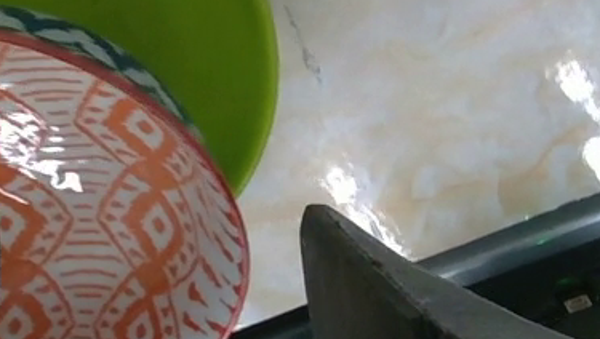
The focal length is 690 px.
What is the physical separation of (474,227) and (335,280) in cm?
12.2

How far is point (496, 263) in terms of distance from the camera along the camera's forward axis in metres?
0.24

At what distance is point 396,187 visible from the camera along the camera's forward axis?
222mm

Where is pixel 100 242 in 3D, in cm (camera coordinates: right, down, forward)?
(-5.8, 2.1, 19.4)

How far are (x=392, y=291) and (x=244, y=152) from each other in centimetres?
9.2

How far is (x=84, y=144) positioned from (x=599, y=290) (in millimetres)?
160

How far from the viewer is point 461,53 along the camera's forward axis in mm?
195

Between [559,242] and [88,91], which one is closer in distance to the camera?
[88,91]

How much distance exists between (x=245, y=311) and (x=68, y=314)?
0.07m

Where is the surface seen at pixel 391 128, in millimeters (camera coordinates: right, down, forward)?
(25, -12, 208)

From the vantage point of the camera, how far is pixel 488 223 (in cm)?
23.4

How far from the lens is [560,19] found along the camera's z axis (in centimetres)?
19.2

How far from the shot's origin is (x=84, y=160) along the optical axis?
18.5 centimetres

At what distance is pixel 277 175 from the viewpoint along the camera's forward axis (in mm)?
214

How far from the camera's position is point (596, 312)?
22.6 centimetres

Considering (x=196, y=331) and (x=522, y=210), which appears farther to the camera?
(x=522, y=210)

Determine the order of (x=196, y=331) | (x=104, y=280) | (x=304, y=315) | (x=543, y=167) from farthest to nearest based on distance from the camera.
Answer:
(x=304, y=315) > (x=543, y=167) > (x=104, y=280) > (x=196, y=331)

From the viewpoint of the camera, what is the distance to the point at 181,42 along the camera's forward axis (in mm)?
175

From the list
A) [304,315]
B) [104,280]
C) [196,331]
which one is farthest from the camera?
[304,315]

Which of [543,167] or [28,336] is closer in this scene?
[28,336]

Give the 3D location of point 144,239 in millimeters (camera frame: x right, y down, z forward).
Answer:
(-43, 19, 190)

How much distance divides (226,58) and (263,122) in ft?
0.06

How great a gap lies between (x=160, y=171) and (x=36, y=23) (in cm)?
6.4
